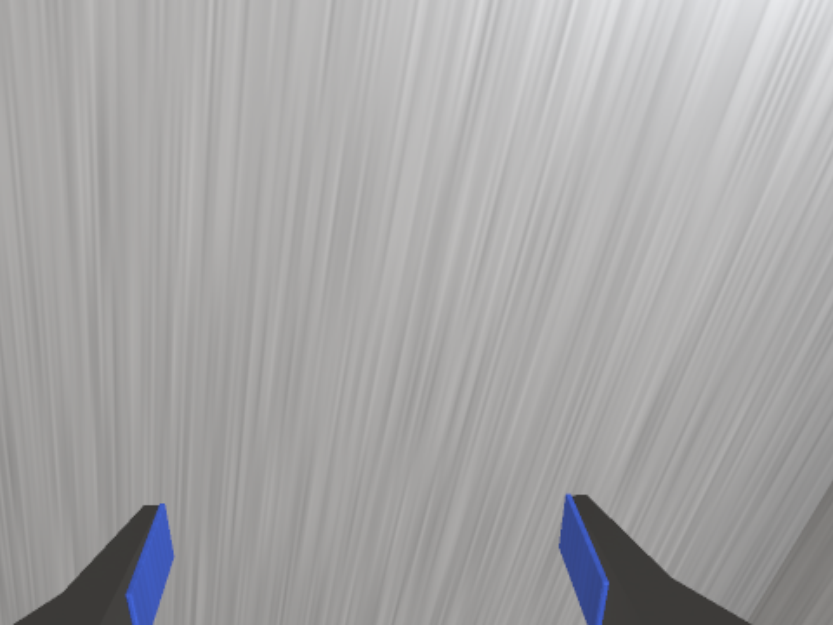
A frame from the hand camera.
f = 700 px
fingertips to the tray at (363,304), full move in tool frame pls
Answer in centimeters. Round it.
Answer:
0 left, 4 up and 3 forward
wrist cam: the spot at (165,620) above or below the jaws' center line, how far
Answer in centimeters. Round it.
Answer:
6 down
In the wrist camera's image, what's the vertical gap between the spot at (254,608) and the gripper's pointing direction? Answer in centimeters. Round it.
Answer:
6 down
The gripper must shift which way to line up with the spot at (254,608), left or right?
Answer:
left
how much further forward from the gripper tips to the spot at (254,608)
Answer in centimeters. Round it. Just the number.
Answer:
3
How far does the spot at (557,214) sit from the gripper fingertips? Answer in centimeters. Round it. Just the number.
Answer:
7
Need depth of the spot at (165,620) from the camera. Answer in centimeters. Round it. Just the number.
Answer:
20
